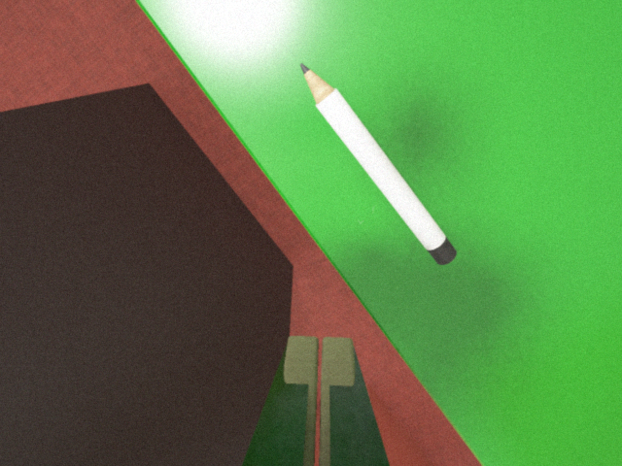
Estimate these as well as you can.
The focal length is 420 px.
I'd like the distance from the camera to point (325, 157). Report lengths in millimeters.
Estimated at 214 mm.
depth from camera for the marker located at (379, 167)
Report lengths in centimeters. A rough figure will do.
The depth is 20 cm.
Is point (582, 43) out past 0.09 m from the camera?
yep
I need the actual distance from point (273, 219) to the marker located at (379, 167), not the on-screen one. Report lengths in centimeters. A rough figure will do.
Close to 101 cm.
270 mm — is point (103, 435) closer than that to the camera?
nope
